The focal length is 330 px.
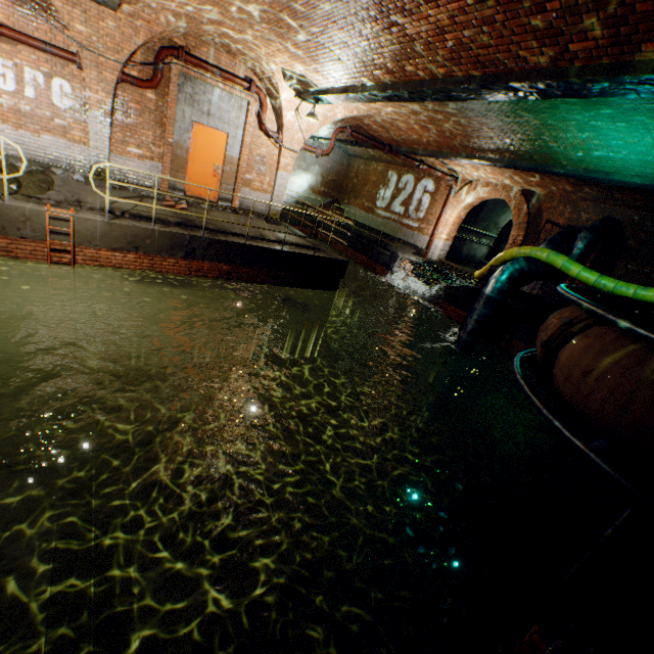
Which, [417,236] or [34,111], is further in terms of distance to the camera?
[417,236]

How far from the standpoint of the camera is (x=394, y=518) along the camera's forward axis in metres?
9.05

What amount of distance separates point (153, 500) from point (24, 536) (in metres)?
2.24

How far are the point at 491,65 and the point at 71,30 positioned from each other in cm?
899

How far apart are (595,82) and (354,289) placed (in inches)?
609

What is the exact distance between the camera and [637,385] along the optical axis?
8.65 feet

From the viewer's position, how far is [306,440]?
10680mm

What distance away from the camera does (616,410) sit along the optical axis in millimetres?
2734

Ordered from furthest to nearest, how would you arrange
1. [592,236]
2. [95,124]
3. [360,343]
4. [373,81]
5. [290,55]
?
[360,343]
[592,236]
[95,124]
[290,55]
[373,81]

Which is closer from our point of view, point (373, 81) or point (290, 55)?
point (373, 81)

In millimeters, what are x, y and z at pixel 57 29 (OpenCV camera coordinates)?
(-5970, -6604, 7250)

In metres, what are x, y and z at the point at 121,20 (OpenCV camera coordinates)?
(-4.63, -6.89, 7.36)

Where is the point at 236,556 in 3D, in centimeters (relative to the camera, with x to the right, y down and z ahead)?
(-197, 499, 711)

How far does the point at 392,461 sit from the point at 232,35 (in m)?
12.8

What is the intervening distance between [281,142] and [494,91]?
7.72 meters

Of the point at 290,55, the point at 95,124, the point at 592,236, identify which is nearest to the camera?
the point at 290,55

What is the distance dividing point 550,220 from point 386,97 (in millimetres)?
9690

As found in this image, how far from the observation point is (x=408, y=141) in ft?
39.5

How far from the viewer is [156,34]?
7.70m

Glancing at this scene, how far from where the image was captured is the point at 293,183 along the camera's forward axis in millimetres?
22312

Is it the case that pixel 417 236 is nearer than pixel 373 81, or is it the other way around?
pixel 373 81

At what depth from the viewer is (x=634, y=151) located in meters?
6.60

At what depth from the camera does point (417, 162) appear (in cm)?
1423
